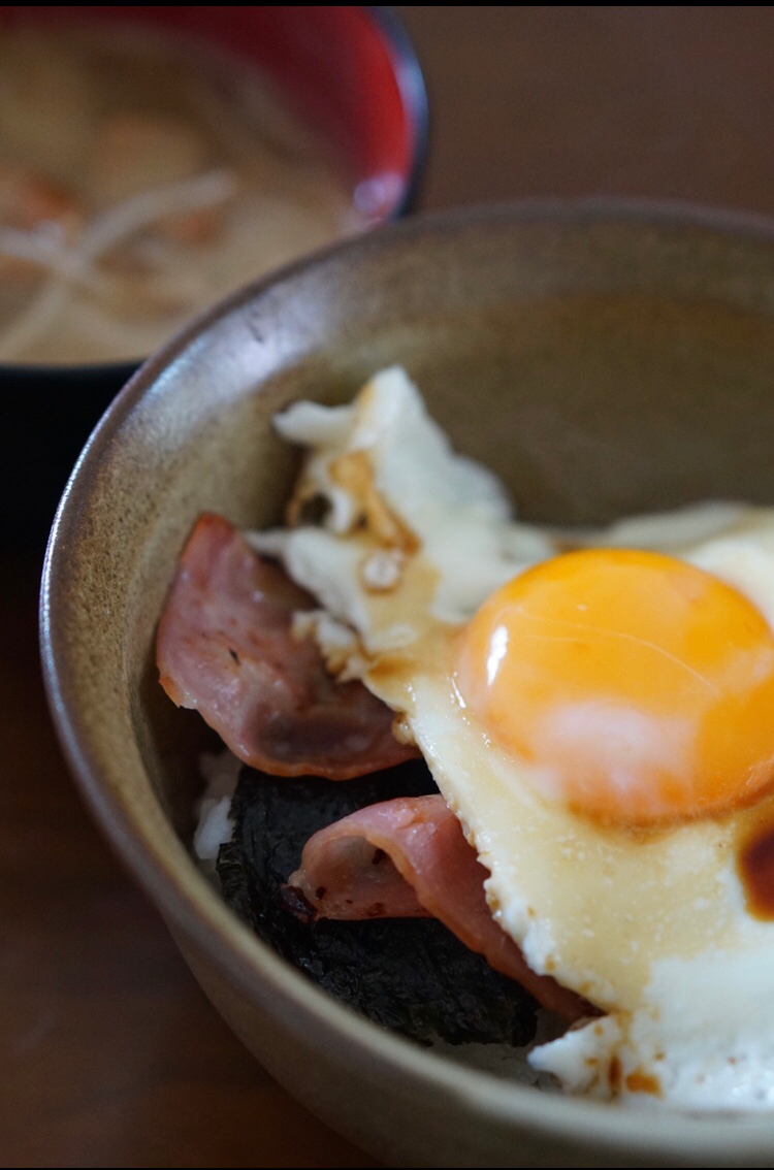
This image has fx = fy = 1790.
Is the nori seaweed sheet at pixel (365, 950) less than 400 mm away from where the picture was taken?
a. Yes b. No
a
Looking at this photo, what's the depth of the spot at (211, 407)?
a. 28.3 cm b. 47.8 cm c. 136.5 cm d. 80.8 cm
a
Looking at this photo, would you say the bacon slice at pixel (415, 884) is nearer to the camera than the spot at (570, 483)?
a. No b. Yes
b
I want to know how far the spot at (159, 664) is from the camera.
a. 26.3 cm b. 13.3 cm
a
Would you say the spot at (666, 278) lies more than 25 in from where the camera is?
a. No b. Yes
a
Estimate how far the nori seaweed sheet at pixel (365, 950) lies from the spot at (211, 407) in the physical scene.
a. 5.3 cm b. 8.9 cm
b
